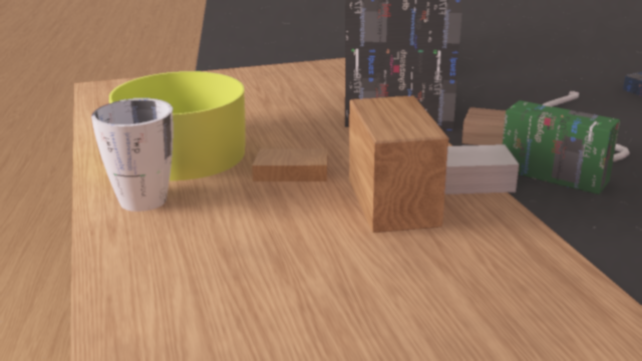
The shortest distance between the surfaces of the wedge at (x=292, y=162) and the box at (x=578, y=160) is 160 mm.
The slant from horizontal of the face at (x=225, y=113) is 90 degrees.
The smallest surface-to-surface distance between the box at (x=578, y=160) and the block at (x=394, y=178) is 86 mm.
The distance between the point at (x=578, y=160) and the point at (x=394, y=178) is 185 mm.
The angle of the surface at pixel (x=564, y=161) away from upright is 0 degrees.
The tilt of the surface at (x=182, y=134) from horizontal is 89 degrees.
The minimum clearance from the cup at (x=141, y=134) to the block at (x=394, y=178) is 150 mm.
